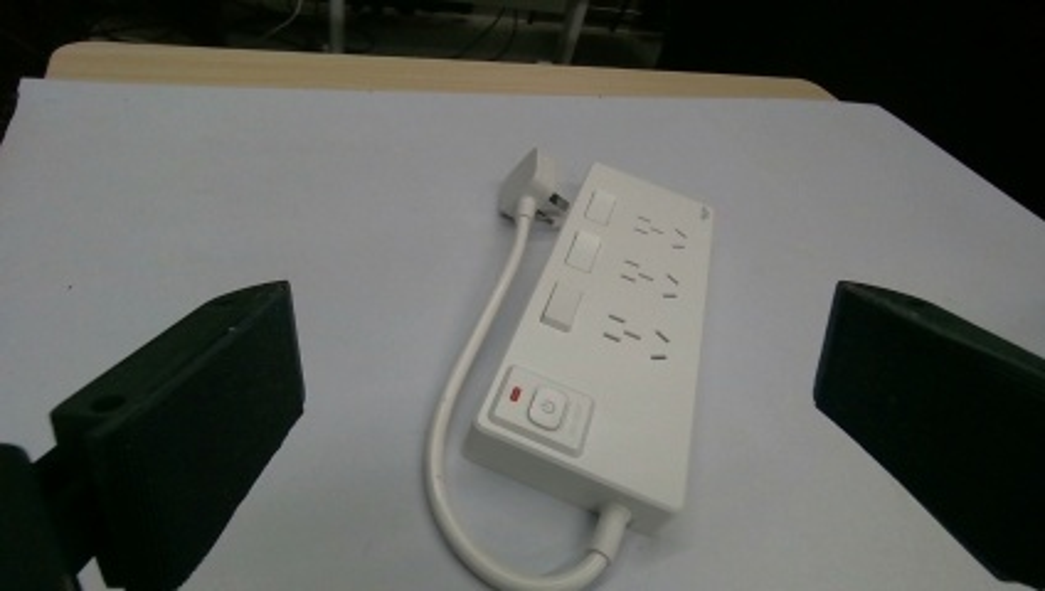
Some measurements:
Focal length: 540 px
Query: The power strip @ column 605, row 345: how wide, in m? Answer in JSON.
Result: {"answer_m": 0.084}
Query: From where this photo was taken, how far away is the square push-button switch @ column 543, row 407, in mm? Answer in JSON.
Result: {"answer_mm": 212}
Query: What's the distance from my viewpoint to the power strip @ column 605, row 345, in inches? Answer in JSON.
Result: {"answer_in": 9.6}
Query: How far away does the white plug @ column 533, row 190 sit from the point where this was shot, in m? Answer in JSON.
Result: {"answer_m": 0.308}
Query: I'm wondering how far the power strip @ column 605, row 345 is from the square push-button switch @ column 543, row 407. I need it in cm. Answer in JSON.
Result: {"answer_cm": 4.9}
